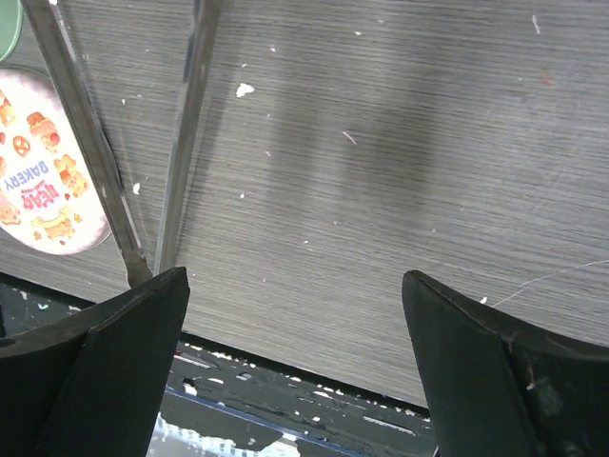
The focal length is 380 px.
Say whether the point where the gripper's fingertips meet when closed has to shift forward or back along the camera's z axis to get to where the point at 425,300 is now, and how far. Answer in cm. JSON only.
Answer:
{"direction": "back", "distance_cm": 2.7}

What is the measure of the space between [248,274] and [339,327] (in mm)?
72

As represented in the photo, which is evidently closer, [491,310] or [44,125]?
[491,310]

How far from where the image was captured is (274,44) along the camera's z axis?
19.5 cm

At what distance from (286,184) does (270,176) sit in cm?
1.1

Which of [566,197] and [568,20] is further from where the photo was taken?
[566,197]

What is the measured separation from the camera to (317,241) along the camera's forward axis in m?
0.23

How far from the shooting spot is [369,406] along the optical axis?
27.8 centimetres

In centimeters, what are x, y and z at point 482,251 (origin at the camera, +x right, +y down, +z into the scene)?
(10.3, 1.1, 20.8)

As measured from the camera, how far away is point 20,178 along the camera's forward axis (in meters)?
0.27

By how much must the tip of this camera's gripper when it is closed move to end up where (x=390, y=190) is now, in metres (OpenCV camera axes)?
(0.053, -0.041, 0.060)

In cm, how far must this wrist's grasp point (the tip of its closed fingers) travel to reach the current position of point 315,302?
10.9

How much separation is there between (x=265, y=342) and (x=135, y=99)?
0.19m

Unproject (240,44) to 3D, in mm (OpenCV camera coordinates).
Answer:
(-32, -102, 200)

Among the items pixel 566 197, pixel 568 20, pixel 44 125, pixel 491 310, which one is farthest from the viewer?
pixel 44 125

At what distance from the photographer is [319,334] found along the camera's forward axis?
0.26 metres

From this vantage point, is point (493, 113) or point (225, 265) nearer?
point (493, 113)

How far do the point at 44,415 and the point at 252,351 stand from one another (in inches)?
9.04

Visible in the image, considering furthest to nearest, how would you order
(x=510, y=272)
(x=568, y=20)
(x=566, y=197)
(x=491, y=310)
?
(x=510, y=272), (x=566, y=197), (x=568, y=20), (x=491, y=310)

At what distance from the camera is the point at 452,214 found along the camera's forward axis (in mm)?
205

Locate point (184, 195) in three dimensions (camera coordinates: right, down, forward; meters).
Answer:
(-0.077, -0.025, 0.249)

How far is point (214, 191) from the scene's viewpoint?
0.24m

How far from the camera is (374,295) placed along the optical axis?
239mm

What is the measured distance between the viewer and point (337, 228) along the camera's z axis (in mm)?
228

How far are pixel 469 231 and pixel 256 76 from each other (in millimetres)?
145

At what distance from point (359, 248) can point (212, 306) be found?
0.12 meters

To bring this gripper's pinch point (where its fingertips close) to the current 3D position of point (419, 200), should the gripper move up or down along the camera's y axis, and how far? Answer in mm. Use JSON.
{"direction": "up", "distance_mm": 36}
